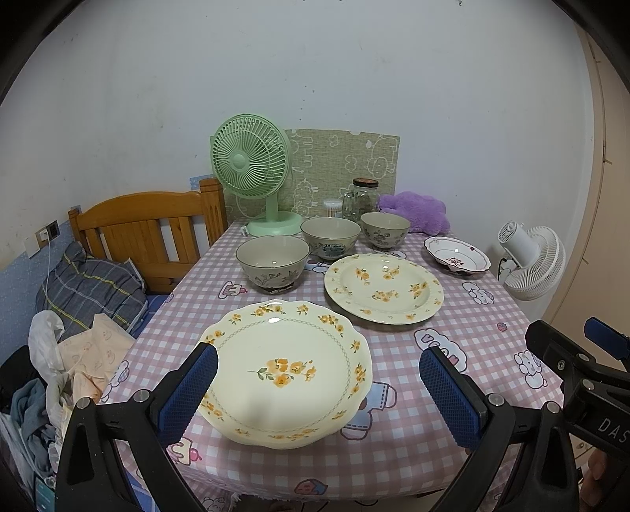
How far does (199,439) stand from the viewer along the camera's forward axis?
0.629ft

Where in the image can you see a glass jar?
[360,199]

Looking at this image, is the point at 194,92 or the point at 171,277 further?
the point at 171,277

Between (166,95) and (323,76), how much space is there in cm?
53.2

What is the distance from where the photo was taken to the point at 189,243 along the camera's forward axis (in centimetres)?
80.7

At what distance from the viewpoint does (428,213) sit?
2.110 feet

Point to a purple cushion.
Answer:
(417, 208)

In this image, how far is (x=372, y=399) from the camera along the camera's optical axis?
24.8 cm

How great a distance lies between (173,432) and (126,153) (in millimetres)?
1036

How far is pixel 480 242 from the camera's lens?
0.78 metres

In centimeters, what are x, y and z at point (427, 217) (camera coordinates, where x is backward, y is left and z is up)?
(-64.5, -32.1, 16.8)

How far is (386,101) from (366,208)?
34.9cm

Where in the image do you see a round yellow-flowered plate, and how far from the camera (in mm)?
(384, 287), 430 mm

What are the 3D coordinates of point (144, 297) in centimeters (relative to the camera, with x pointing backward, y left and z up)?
(-79.3, 69.8, -9.1)

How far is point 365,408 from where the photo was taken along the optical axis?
24.0cm

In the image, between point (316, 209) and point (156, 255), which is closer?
point (316, 209)

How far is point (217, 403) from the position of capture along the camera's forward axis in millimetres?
220

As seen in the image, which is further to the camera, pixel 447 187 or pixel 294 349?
pixel 447 187

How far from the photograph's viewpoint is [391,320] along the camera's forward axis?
0.32 m

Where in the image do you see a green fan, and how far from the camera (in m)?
(252,173), 0.499 m

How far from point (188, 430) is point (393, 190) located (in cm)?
77.7
